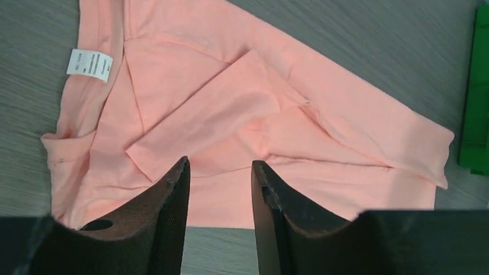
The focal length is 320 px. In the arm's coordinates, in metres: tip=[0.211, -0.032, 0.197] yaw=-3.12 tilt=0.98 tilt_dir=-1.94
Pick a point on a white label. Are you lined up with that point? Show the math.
White label: at (93, 63)
Spot straight below the gripper: (130, 145)
Gap right in the image ≈ -0.034 m
Gap up in the image ≈ 0.073 m
Image right, in the arm's axes = (cos(yaw), sin(yaw)) = (cos(-3.12), sin(-3.12)) = (-1.000, -0.022)
Image up, in the arm's axes = (-sin(yaw), cos(yaw)) = (0.022, -1.000)
Move = gap right × image right + gap up × image up = -0.034 × (-1.000, -0.022) + 0.073 × (0.022, -1.000) = (0.036, -0.072) m
Target = tip + move = (0.211, -0.032) + (0.036, -0.072) = (0.247, -0.104) m
Distance to move = √(0.036² + (-0.072)²) = 0.080 m
Lined up (within 0.02 m)? 0.080 ≥ 0.02, so no
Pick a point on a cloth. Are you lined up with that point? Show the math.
Cloth: at (209, 85)
Spot straight below the gripper: (130, 145)
Gap right in the image ≈ 0.084 m
Gap up in the image ≈ 0.062 m
Image right, in the arm's axes = (cos(yaw), sin(yaw)) = (cos(-3.12), sin(-3.12)) = (-1.000, -0.022)
Image up, in the arm's axes = (-sin(yaw), cos(yaw)) = (0.022, -1.000)
Move = gap right × image right + gap up × image up = 0.084 × (-1.000, -0.022) + 0.062 × (0.022, -1.000) = (-0.083, -0.064) m
Target = tip + move = (0.211, -0.032) + (-0.083, -0.064) = (0.128, -0.096) m
Distance to move = √((-0.083)² + (-0.064)²) = 0.105 m
Lined up (within 0.02 m)? 0.105 ≥ 0.02, so no
